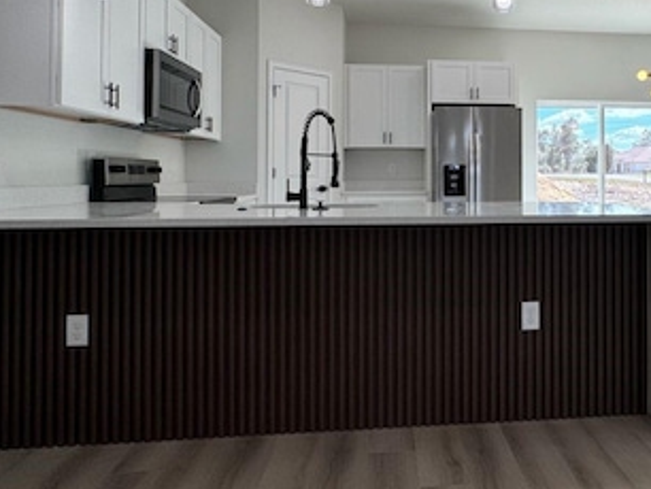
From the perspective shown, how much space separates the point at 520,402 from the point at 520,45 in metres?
4.80

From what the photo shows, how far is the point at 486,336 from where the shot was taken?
97.0 inches

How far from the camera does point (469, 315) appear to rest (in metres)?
2.46

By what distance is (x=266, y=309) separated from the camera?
251cm

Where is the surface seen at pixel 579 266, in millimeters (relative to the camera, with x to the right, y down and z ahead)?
(1110, 103, 2395)

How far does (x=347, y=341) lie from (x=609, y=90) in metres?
5.21

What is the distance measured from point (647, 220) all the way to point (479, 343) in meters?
0.87

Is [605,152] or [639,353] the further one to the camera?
[605,152]

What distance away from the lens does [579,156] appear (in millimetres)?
6280

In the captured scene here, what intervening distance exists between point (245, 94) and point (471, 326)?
3217mm

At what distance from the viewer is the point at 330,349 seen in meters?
2.52

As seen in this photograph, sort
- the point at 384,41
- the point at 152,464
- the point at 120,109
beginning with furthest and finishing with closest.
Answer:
the point at 384,41
the point at 120,109
the point at 152,464

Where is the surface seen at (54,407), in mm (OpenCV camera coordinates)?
(-981, 592, 2606)

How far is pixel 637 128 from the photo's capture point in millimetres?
6182

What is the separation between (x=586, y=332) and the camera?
2427mm

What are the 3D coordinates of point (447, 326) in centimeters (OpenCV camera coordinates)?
(53, 34, 247)

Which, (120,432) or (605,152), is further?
(605,152)

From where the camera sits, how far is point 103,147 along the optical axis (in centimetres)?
378

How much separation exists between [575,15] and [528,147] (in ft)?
5.07

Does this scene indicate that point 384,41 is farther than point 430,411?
Yes

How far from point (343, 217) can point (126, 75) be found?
1798 mm

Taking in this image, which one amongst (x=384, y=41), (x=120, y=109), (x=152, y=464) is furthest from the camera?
(x=384, y=41)

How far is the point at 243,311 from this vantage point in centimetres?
251
